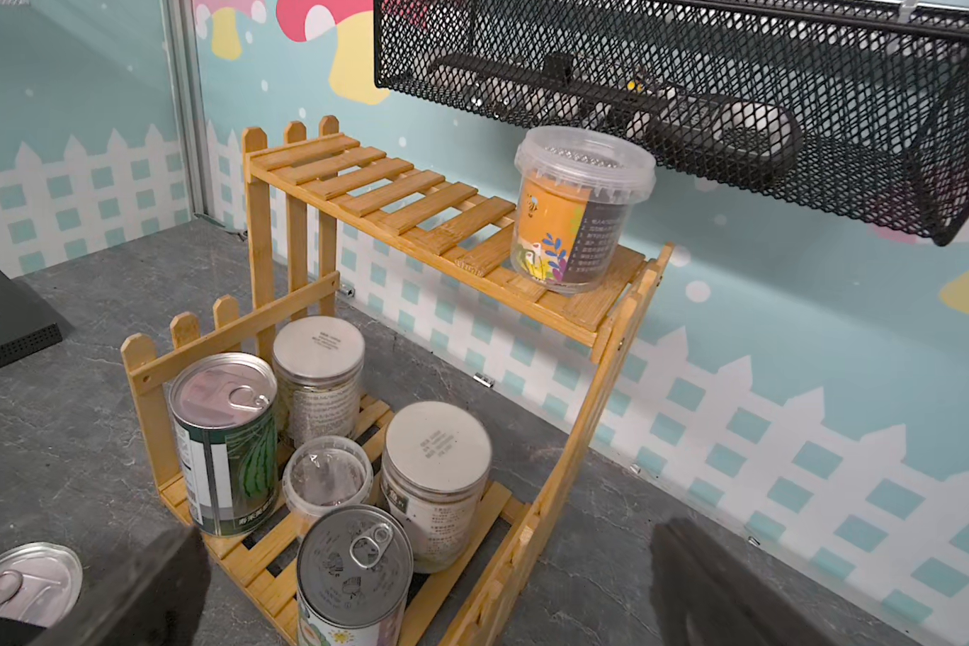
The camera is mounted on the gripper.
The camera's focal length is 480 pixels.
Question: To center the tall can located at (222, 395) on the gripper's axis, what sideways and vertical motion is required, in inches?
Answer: The alignment correction needed for the tall can located at (222, 395) in the gripper frame is 6.1 inches left and 5.4 inches down.

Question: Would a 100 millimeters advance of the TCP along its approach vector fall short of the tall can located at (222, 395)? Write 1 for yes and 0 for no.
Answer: 1

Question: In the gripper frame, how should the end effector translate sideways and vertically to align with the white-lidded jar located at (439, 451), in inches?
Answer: To line the gripper up with the white-lidded jar located at (439, 451) in its own frame, it should move 0.3 inches right and 7.0 inches down.

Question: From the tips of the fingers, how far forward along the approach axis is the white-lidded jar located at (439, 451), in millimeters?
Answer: Approximately 214 millimeters.

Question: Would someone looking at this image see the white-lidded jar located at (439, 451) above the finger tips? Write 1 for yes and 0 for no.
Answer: 1.

